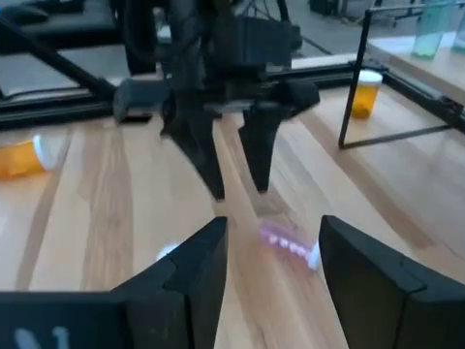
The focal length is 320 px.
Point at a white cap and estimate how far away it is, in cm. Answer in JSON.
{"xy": [42, 146], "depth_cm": 39.5}
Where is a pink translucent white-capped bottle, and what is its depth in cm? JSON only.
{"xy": [276, 236], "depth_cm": 32.3}
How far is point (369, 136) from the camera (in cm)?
47.2
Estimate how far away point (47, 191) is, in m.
0.378
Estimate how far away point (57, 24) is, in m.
0.759
